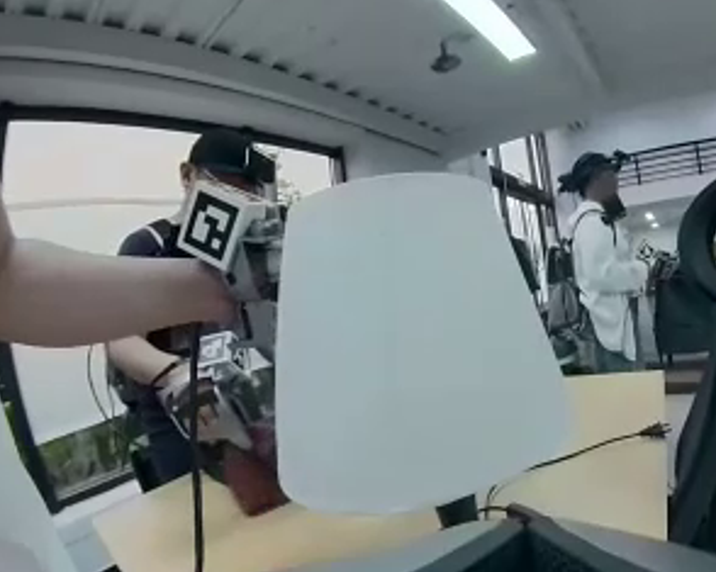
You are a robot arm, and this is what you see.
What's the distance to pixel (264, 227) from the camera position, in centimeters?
I'd estimate 37.8 cm.
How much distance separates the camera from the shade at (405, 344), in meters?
The shade at (405, 344) sits about 0.177 m away.
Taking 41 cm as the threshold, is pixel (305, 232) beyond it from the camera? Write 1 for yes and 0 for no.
0
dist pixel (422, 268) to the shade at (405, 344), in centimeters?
It comes to 3.9 cm.
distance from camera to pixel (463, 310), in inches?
7.1 in or so.
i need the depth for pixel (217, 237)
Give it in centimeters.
Estimated at 35.6 cm.
